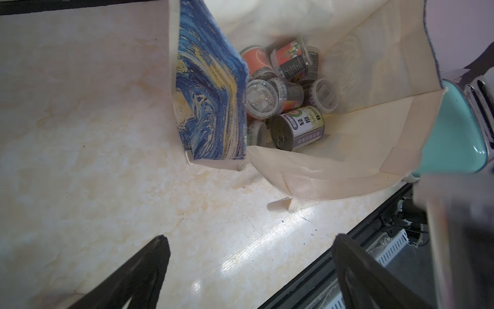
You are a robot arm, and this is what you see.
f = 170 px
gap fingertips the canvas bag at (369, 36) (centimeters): 37
